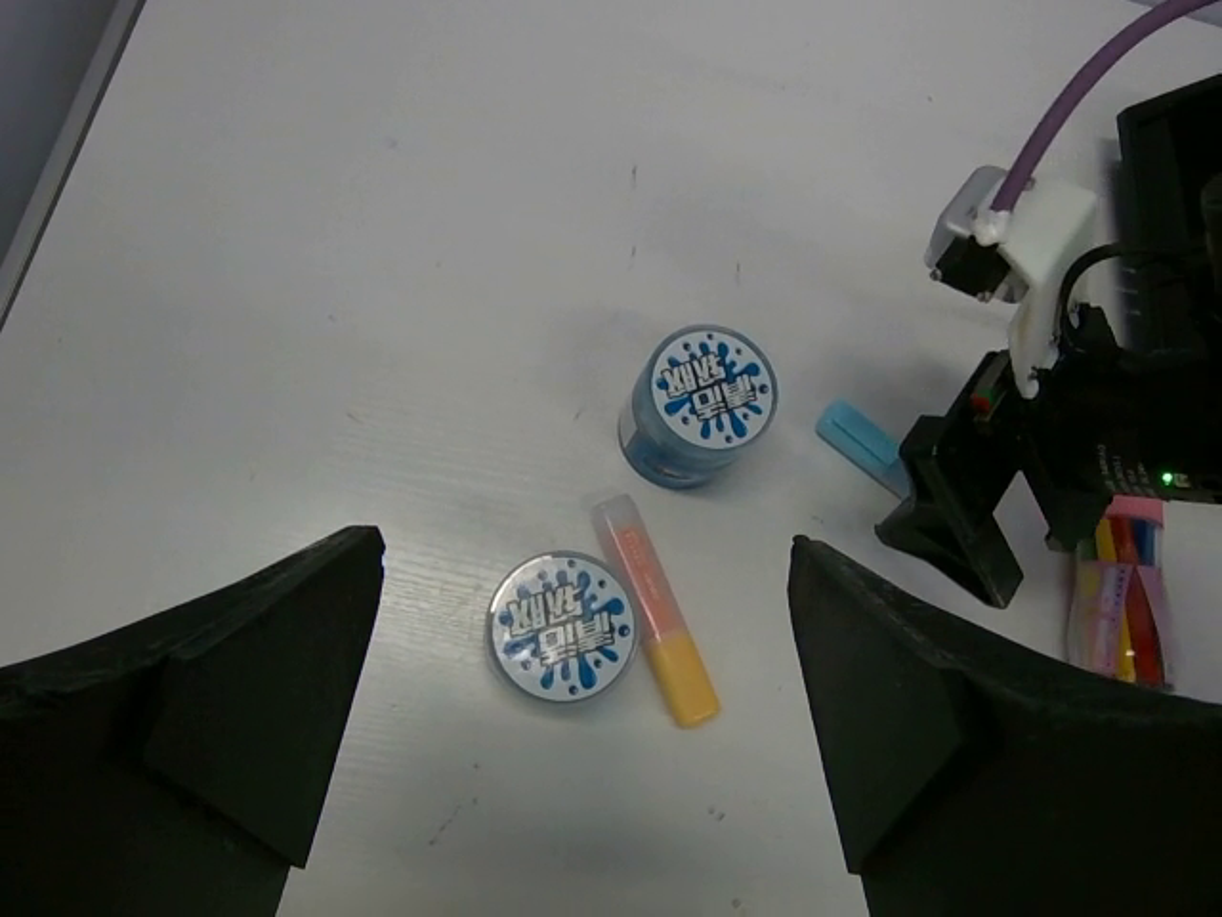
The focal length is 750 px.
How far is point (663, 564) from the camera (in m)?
0.39
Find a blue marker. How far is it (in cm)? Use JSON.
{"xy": [860, 438], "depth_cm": 41.2}
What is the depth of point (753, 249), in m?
0.45
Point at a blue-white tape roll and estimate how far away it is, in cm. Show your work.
Location: (562, 627)
Endpoints: (527, 560), (594, 695)
Size in the image = √((594 − 527)² + (695 − 560)²) = 151 px
Actual size ≈ 6.1 cm
Depth = focal length × actual size ÷ size in the image = 750 × 6.1 ÷ 151 = 30.3 cm
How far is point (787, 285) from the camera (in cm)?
44.8
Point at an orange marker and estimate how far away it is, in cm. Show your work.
Location: (655, 608)
Endpoints: (610, 499), (701, 724)
Size in the image = √((701 − 610)² + (724 − 499)²) = 243 px
Actual size ≈ 11.8 cm
Depth = focal length × actual size ÷ size in the image = 750 × 11.8 ÷ 243 = 36.4 cm
